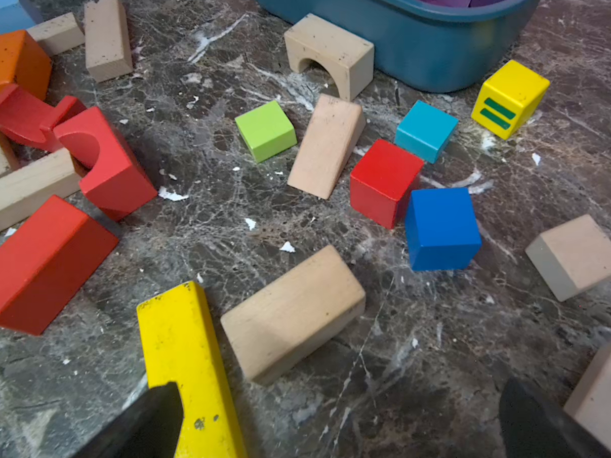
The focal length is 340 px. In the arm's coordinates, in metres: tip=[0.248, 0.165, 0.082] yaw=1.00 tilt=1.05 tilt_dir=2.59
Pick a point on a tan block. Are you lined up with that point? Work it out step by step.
Tan block: pixel (307, 305)
Spot straight below the gripper: (342, 423)
Gap right in the picture ≈ -0.015 m
Gap up in the picture ≈ 0.039 m
Picture right, in the arm's axes = (cos(yaw), sin(yaw)) = (cos(1.00), sin(1.00)) = (0.540, 0.841)
Picture up, in the arm's axes = (-sin(yaw), cos(yaw)) = (-0.841, 0.540)
Move = gap right * picture right + gap up * picture up = -0.015 * (0.540, 0.841) + 0.039 * (-0.841, 0.540) = (-0.041, 0.008) m
Goal = tip + move = (0.248, 0.165) + (-0.041, 0.008) = (0.207, 0.173) m
Length of the move = sqrt((-0.041)^2 + 0.008^2) = 0.042 m
Lined up (within 0.02 m)? 0.042 >= 0.02, so no
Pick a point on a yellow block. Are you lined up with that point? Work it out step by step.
Yellow block: pixel (182, 356)
Spot straight below the gripper: (342, 423)
Gap right in the picture ≈ -0.073 m
Gap up in the picture ≈ 0.023 m
Picture right, in the arm's axes = (cos(yaw), sin(yaw)) = (cos(1.00), sin(1.00)) = (0.540, 0.841)
Picture up, in the arm's axes = (-sin(yaw), cos(yaw)) = (-0.841, 0.540)
Move = gap right * picture right + gap up * picture up = -0.073 * (0.540, 0.841) + 0.023 * (-0.841, 0.540) = (-0.059, -0.049) m
Goal = tip + move = (0.248, 0.165) + (-0.059, -0.049) = (0.189, 0.116) m
Length of the move = sqrt((-0.059)^2 + (-0.049)^2) = 0.077 m
Lined up (within 0.02 m)? 0.077 >= 0.02, so no
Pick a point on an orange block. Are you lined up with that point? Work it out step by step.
Orange block: pixel (13, 60)
Spot straight below the gripper: (342, 423)
Gap right in the picture ≈ -0.234 m
Gap up in the picture ≈ 0.205 m
Picture right, in the arm's axes = (cos(yaw), sin(yaw)) = (cos(1.00), sin(1.00)) = (0.540, 0.841)
Picture up, in the arm's axes = (-sin(yaw), cos(yaw)) = (-0.841, 0.540)
Move = gap right * picture right + gap up * picture up = -0.234 * (0.540, 0.841) + 0.205 * (-0.841, 0.540) = (-0.299, -0.086) m
Goal = tip + move = (0.248, 0.165) + (-0.299, -0.086) = (-0.051, 0.079) m
Length of the move = sqrt((-0.299)^2 + (-0.086)^2) = 0.311 m
Lined up (within 0.02 m)? 0.311 >= 0.02, so no
